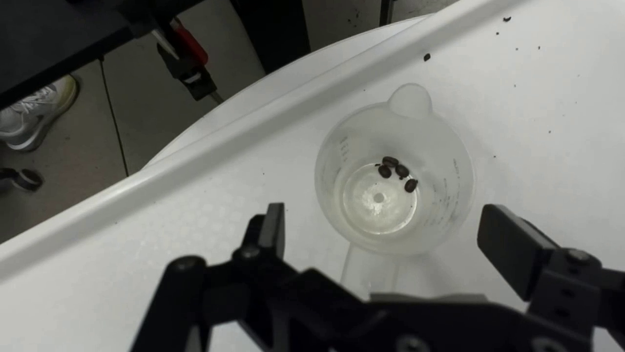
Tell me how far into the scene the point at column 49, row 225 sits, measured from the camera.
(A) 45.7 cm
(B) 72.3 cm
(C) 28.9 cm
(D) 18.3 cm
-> C
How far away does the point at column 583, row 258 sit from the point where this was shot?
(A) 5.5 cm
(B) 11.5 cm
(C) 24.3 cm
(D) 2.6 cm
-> B
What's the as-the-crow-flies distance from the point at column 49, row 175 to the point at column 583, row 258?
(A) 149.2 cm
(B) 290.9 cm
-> A
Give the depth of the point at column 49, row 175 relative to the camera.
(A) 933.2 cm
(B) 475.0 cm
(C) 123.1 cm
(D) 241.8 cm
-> C
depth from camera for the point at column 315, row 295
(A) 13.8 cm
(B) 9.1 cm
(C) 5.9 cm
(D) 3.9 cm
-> B
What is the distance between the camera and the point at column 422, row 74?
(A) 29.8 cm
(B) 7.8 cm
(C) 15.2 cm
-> A
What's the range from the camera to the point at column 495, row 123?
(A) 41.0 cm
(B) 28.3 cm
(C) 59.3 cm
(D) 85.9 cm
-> B
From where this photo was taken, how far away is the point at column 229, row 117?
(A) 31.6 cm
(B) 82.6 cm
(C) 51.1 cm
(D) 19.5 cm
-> A
